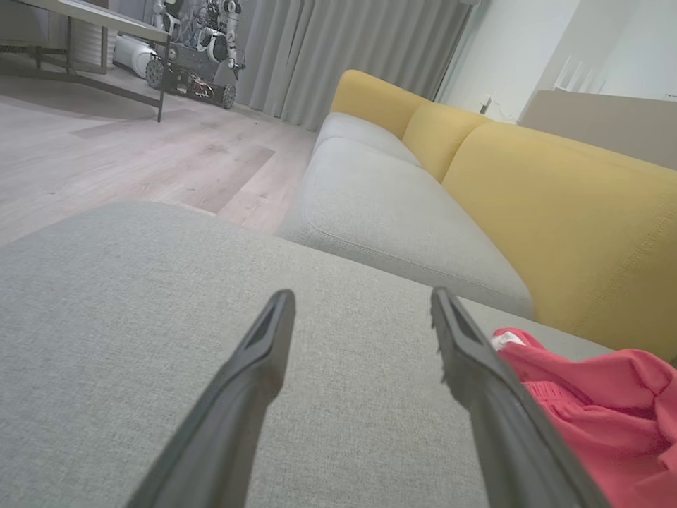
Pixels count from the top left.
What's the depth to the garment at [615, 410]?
The garment at [615, 410] appears at a camera distance of 23.0 centimeters.

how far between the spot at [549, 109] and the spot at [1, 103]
The distance separating the spot at [549, 109] and the spot at [1, 103] is roughly 240.9 centimeters.

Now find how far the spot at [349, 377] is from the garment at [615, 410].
The distance separating the garment at [615, 410] and the spot at [349, 377] is roughly 20.0 centimeters.

